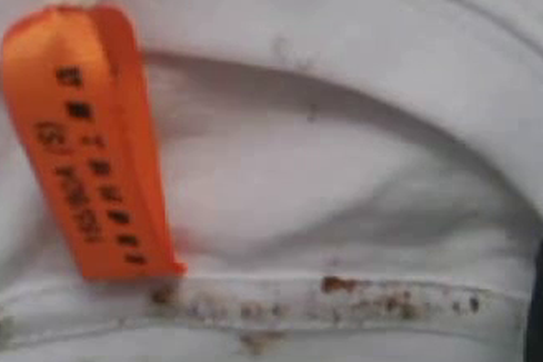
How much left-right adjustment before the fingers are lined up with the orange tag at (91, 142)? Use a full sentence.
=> To be in line with the orange tag at (91, 142), the fingertips should slide 0.017 m to the left.
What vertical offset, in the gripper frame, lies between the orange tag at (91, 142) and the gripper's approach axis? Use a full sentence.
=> Measured in the wrist cam image, the orange tag at (91, 142)'s vertical distance from the end effector's aim line is 0.029 m up.
